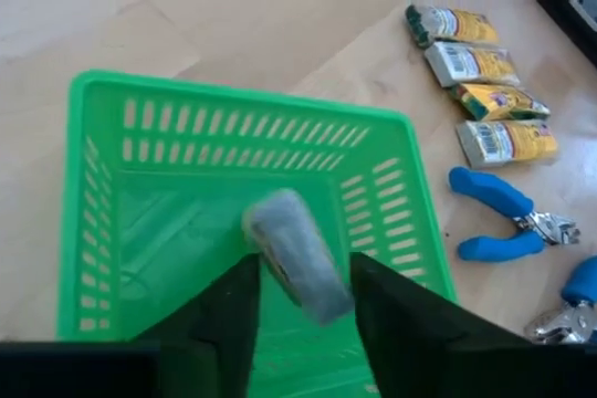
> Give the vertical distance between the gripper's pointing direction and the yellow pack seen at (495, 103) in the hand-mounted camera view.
Up: 0.034 m
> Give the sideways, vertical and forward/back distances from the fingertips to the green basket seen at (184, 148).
Left: 0.051 m, then up: 0.022 m, then forward: 0.071 m
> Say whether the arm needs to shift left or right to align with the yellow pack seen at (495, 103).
Right
